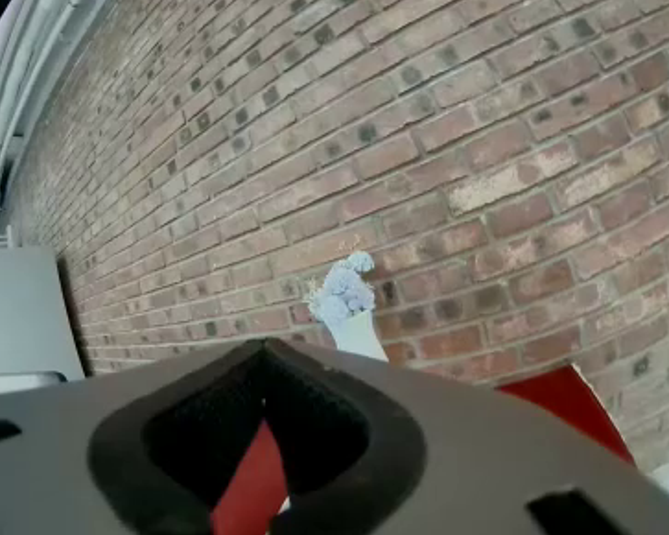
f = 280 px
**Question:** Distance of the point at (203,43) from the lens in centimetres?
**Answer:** 53.1 cm

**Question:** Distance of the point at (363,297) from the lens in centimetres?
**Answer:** 44.4 cm

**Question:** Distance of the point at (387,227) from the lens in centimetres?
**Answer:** 51.0 cm

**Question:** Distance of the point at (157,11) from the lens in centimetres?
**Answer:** 55.1 cm

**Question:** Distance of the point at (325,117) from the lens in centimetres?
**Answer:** 49.4 cm

